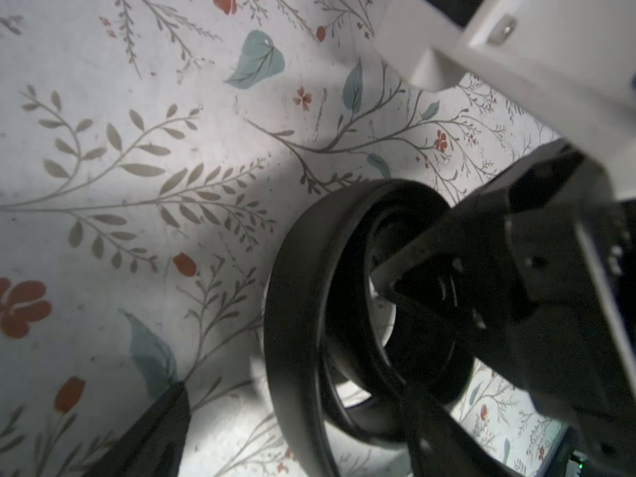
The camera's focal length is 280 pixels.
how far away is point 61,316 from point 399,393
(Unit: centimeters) 12 centimeters.
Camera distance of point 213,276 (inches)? 4 inches.
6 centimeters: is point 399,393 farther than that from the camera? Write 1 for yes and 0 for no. 1
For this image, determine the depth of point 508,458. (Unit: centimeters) 26 centimeters.
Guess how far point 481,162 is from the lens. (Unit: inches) 10 inches.
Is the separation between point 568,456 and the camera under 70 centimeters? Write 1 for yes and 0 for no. 1
